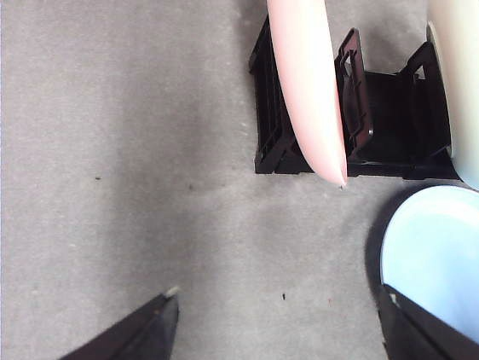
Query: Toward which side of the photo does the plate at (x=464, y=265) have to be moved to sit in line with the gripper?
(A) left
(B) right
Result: A
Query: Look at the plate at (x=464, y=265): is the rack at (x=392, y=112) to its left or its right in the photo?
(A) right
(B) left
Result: B
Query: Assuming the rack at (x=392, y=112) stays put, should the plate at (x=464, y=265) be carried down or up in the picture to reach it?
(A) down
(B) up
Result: B
